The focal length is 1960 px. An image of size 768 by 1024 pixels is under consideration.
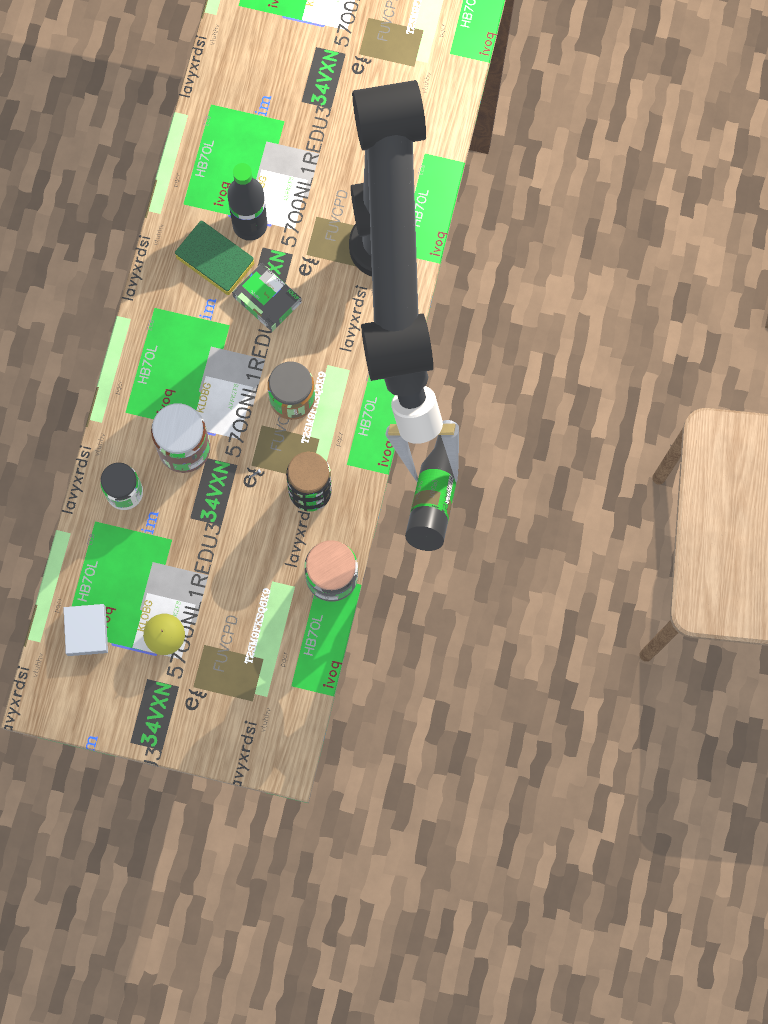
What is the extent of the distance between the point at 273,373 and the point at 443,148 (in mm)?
530

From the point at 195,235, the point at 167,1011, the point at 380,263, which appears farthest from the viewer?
the point at 167,1011

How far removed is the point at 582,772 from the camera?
401.1 cm

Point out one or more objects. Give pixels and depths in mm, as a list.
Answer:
- bottle (247,204): 3196 mm

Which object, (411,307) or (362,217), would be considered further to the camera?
(362,217)

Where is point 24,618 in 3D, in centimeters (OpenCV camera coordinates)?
(-74.7, 22.1, 406.4)

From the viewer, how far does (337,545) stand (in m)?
3.124

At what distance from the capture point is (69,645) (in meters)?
3.160

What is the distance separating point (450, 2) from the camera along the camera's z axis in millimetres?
3445

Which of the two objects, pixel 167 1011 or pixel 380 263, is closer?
pixel 380 263

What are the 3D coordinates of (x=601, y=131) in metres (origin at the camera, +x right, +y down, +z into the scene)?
(0.480, -0.840, 4.317)

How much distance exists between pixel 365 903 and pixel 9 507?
110.9 cm

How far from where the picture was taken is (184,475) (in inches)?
128.05

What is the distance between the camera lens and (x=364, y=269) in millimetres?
3310

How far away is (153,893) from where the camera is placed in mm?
3946

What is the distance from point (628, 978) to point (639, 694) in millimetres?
573

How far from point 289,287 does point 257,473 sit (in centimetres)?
32.2

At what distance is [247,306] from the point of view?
3.294 meters
